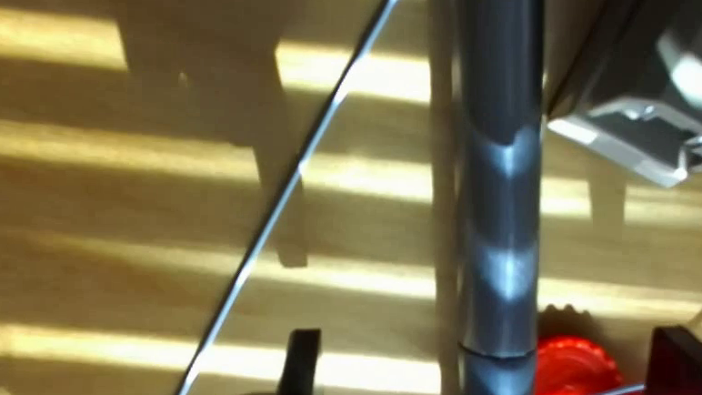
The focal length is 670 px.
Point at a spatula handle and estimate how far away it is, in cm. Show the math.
Pixel: (501, 215)
Endpoints: (462, 222), (538, 222)
Size in the image = 538 - 462 = 76 px
Physical size ≈ 1.7 cm
Distance = focal length * physical size / size in the image = 670 * 1.7 / 76 = 15.0 cm
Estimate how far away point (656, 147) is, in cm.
15.4
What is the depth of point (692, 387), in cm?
14.2
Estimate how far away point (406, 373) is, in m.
0.185
